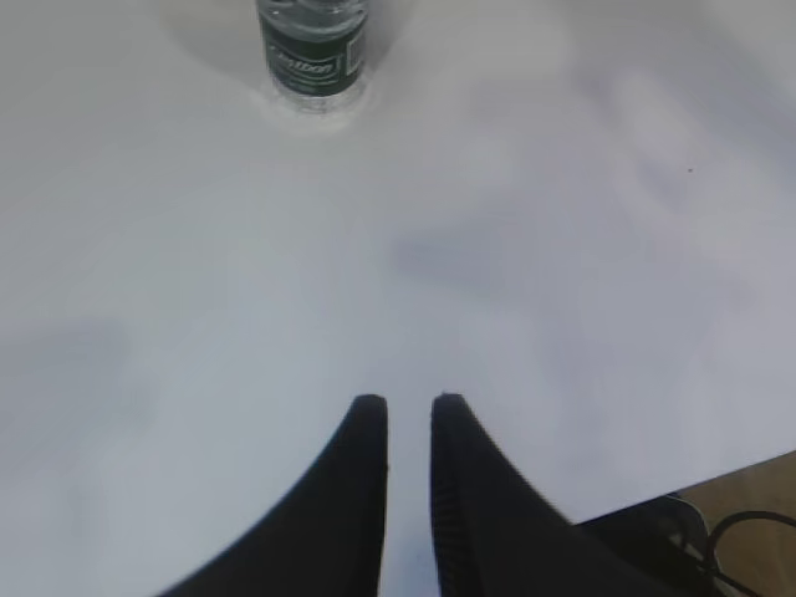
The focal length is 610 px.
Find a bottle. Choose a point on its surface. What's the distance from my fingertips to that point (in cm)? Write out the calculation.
Where the fingertips would meet: pixel (409, 440), depth ~ 12.0 cm
Bottle: pixel (314, 37), depth ~ 31.0 cm
Ahead = object depth - fingertip depth = 31.0 - 12.0 = 19.0 cm
Right of the fingertips ~ -4.5 cm
Down from the fingertips ~ -15.3 cm
Straight-line distance = sqrt(ahead**2 + right**2 + down**2) = sqrt(19.0**2 + (-4.5)**2 + (-15.3)**2) = 24.8 cm
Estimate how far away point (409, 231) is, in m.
0.38
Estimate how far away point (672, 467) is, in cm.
36.0
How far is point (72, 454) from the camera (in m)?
0.33
